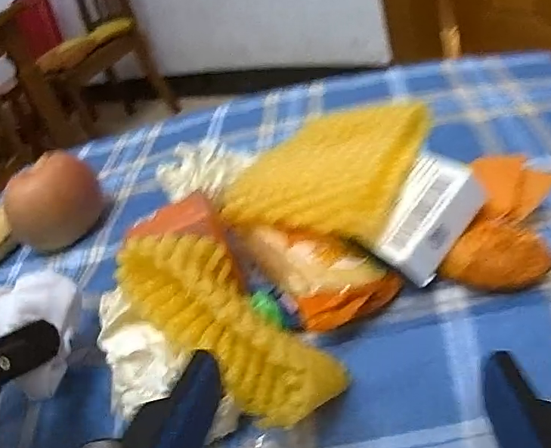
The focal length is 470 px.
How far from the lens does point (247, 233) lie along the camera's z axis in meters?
0.217

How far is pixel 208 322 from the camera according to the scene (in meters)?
0.145

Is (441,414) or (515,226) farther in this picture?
(515,226)

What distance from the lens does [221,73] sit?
1808mm

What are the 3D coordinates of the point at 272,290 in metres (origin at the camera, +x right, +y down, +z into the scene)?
(-0.002, 0.031, 0.215)

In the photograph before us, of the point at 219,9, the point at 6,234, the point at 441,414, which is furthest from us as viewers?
the point at 219,9

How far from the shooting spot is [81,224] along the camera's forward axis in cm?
31.0

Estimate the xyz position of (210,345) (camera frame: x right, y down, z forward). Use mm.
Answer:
(-21, 37, 141)

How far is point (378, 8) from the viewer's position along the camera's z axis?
1278 millimetres

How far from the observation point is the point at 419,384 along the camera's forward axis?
0.166 meters

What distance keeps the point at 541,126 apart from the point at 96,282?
0.304 m

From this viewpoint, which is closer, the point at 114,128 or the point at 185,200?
the point at 185,200

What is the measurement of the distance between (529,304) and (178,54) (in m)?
1.904

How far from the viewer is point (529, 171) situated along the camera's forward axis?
0.196 metres

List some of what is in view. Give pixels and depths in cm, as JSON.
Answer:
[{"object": "white box", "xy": [431, 221], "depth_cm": 17.8}]

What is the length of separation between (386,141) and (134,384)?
0.139 metres

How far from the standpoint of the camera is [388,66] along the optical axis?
1407 mm

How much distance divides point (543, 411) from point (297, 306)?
0.370ft
